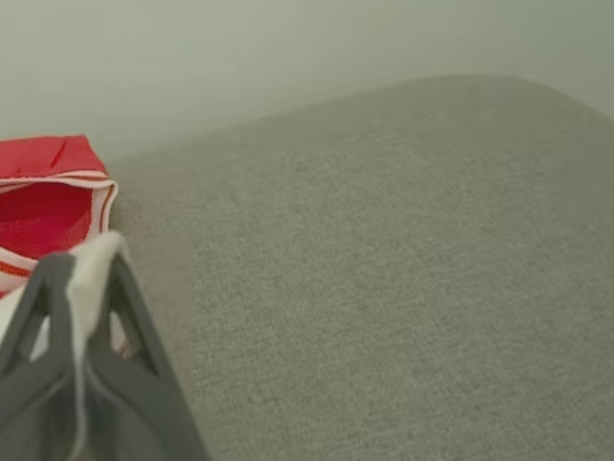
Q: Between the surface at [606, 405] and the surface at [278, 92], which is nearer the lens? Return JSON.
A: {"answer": "surface at [606, 405]"}
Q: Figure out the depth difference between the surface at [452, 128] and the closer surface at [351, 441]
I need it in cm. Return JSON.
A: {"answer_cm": 18.5}
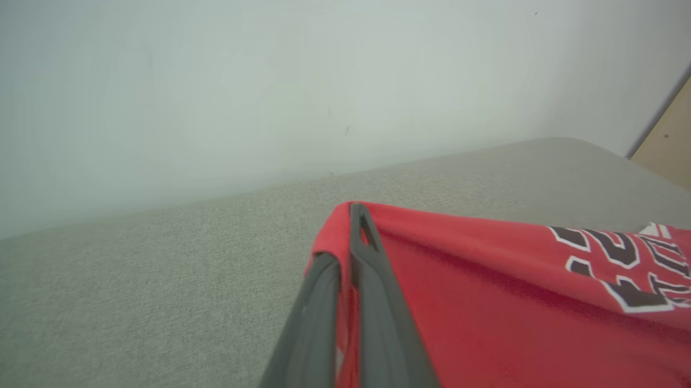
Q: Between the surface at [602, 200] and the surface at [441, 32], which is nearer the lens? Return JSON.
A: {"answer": "surface at [602, 200]"}
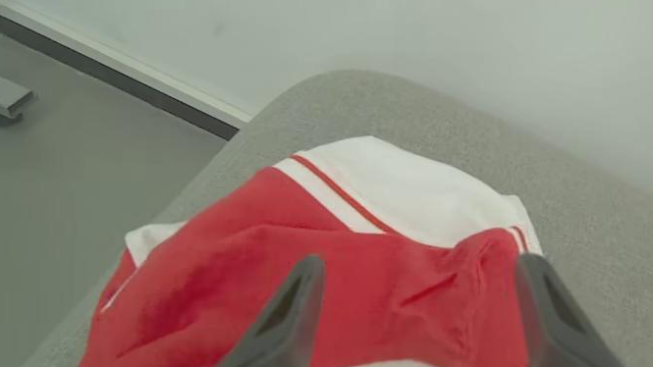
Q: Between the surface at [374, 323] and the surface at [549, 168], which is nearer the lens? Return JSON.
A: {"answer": "surface at [374, 323]"}
